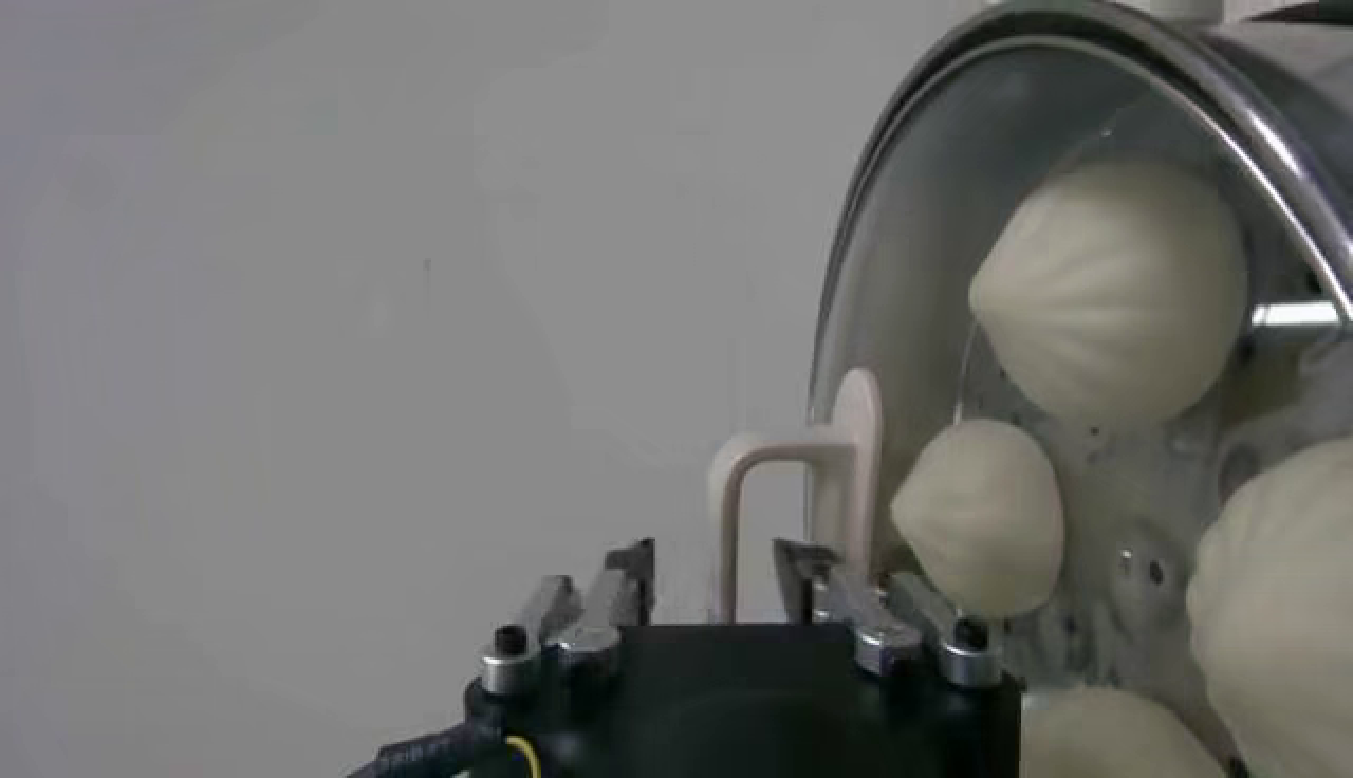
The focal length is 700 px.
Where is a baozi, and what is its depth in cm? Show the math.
Position in the image: (1106, 286)
Edge pixels: (1009, 222), (1225, 360)
Apparent span = sqrt((1225 - 1009)^2 + (360 - 222)^2) = 256 px
True span ≈ 6.7 cm
Depth = focal length * true span / apparent span = 700 * 6.7 / 256 = 18.3 cm
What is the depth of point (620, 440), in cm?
51.6
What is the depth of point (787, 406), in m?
0.516
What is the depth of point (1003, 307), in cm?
19.7
